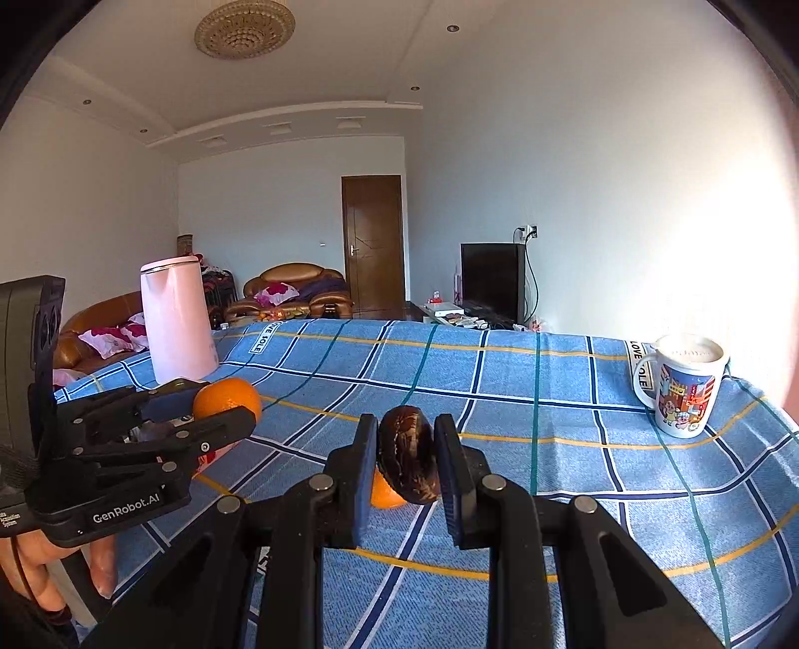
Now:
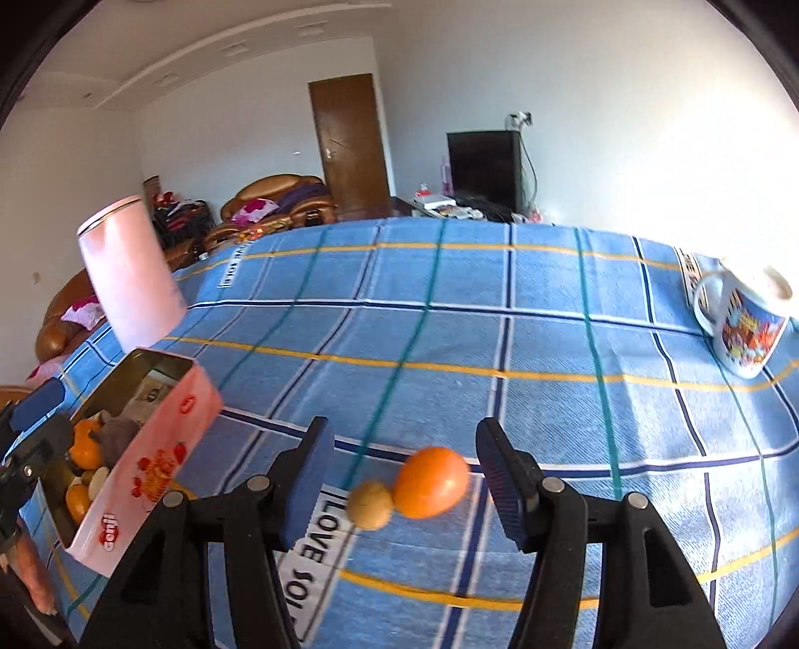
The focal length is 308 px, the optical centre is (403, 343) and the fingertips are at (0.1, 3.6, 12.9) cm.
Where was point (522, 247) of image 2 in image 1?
[491, 349]
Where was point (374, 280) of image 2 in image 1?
[375, 366]
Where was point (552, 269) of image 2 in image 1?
[513, 365]
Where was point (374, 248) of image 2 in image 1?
[379, 343]
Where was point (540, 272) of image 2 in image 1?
[502, 367]
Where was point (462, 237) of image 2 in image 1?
[447, 339]
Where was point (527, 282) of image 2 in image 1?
[491, 375]
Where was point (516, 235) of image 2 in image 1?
[488, 339]
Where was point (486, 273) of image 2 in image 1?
[461, 367]
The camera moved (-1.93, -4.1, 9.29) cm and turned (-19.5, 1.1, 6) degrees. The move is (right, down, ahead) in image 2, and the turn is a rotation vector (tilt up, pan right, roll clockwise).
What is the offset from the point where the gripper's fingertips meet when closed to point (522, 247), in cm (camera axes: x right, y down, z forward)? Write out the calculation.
Same point in image 1: (491, 349)
Lens distortion: too large to triangulate
Depth ≈ 29.6 cm
Right of the camera ≈ 12.6 cm
Down from the camera ≈ -10.1 cm
From the fingertips = (right, down, depth) − fingertips = (12.6, -10.1, 29.6) − (0.1, 3.6, 12.9) = (12.5, -13.7, 16.7) cm
Between the fingers? no
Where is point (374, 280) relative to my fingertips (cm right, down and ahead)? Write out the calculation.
Same point in image 1: (375, 366)
Lens distortion: too large to triangulate
Depth ≈ 32.4 cm
Right of the camera ≈ -3.1 cm
Down from the camera ≈ -6.8 cm
From the fingertips = (right, down, depth) − fingertips = (-3.1, -6.8, 32.4) − (0.1, 3.6, 12.9) = (-3.2, -10.4, 19.5) cm
Between the fingers? no
